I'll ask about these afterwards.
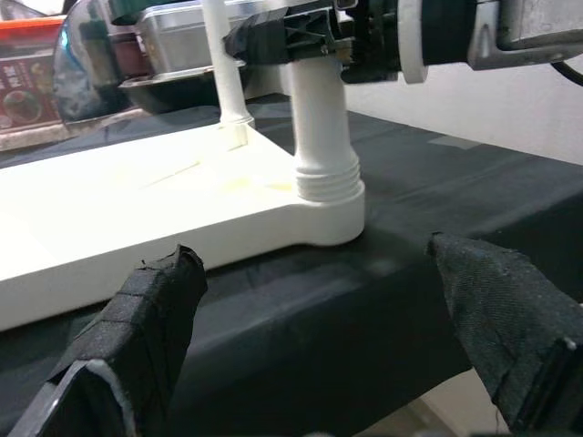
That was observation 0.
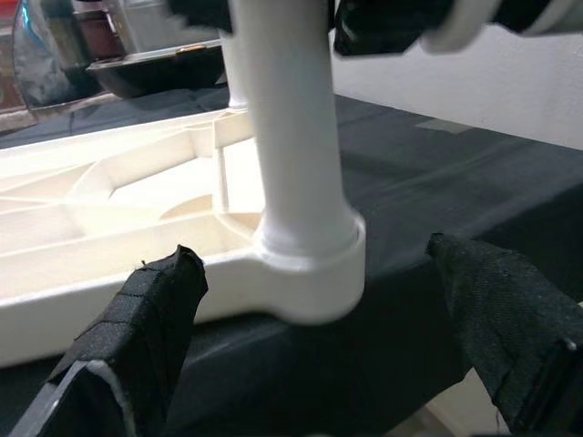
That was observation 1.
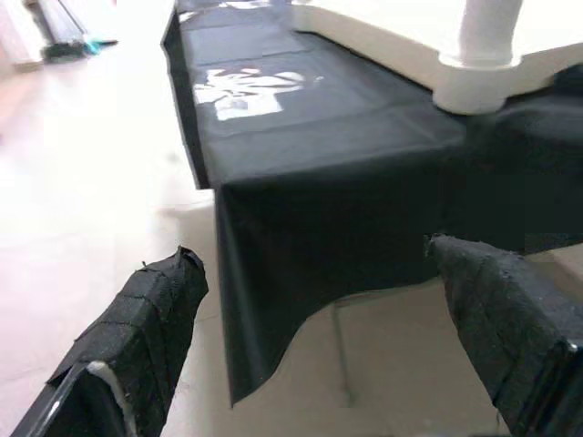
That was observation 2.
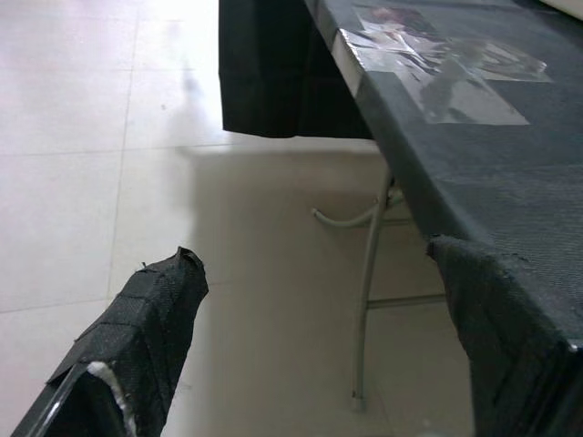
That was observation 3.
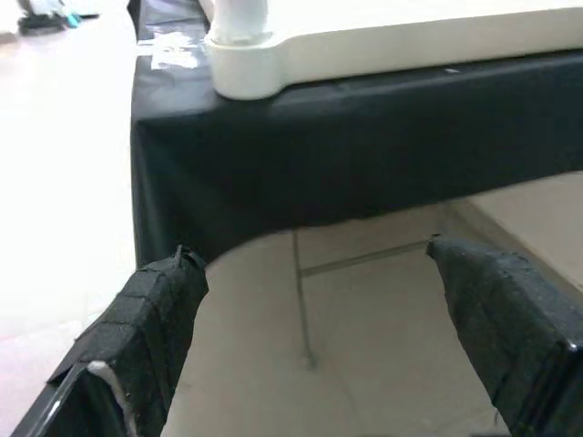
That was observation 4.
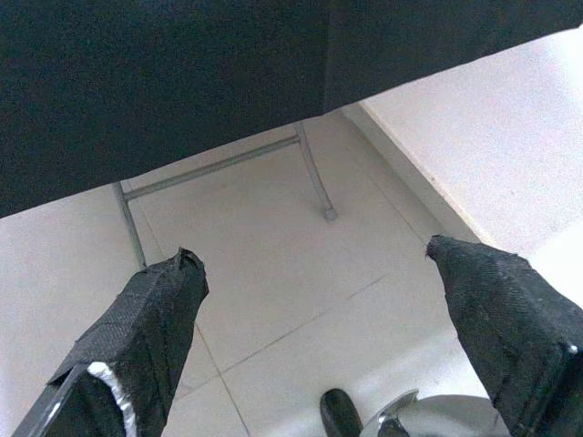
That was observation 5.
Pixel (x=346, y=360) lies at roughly 0.769 metres from the camera.
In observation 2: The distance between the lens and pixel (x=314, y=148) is 0.248 metres.
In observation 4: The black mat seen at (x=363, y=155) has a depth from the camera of 0.318 metres.
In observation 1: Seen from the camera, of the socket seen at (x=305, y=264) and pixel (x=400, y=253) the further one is pixel (x=400, y=253).
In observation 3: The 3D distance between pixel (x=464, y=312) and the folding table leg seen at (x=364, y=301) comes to 0.714 metres.
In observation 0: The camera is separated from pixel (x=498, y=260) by 0.078 metres.
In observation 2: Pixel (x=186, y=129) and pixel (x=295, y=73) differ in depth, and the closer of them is pixel (x=295, y=73).
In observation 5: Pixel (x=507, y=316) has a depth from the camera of 0.071 metres.
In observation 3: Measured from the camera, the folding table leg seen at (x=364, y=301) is 0.776 metres away.
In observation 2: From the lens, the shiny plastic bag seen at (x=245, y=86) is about 0.340 metres away.
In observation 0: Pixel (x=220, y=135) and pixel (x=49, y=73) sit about 0.787 metres from each other.
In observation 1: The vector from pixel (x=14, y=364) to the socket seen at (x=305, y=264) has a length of 0.129 metres.
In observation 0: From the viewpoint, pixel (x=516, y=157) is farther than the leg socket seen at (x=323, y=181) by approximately 0.134 metres.
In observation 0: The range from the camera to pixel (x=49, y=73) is 1.006 metres.
